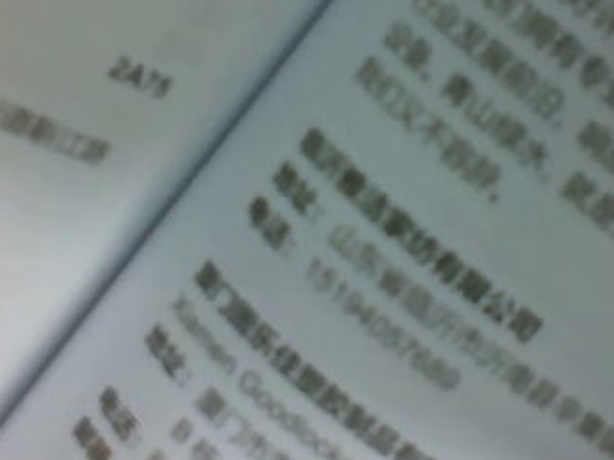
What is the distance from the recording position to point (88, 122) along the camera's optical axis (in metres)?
0.13

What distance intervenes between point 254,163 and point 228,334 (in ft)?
0.06

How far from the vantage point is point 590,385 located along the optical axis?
0.12 meters

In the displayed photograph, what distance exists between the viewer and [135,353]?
0.445ft

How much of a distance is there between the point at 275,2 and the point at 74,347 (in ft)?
0.16

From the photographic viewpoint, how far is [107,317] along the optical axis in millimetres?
141

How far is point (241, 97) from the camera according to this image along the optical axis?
136 millimetres

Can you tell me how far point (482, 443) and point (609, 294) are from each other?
2.0cm

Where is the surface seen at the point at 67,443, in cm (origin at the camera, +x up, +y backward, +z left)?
(-2.6, -14.1, 2.9)

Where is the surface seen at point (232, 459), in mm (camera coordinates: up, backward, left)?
(-25, -127, 8)

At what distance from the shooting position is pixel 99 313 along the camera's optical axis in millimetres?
143

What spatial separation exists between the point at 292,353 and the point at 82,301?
0.118ft

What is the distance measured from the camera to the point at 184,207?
13.8cm

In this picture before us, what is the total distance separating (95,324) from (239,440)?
2.7 centimetres

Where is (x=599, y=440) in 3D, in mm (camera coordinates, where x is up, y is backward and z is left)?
(-22, -118, -30)

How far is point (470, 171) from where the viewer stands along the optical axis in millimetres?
119

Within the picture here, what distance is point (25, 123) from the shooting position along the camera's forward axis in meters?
0.13
